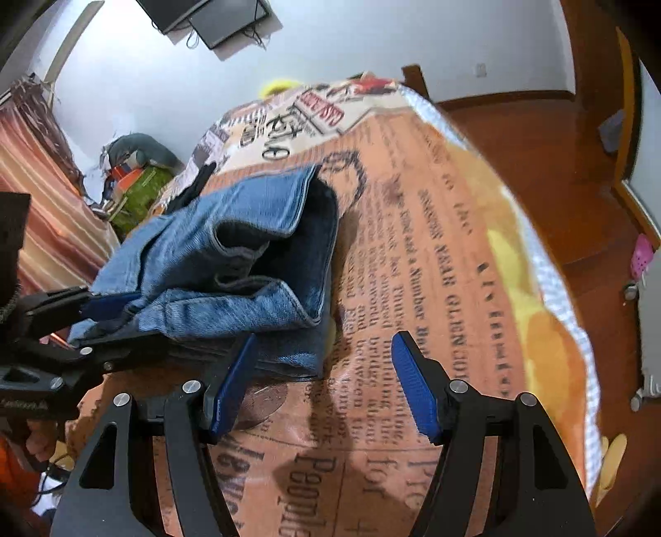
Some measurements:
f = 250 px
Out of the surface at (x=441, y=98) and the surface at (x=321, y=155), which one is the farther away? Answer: the surface at (x=441, y=98)
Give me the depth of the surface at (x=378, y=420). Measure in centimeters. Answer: roughly 12.9 cm
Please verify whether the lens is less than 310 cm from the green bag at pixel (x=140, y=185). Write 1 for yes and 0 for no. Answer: 1
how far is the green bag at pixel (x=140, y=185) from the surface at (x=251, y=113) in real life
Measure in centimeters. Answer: roughly 124.1 cm
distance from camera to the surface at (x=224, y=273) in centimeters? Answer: roughly 15.1 cm
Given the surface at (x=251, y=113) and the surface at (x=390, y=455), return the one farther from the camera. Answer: the surface at (x=251, y=113)
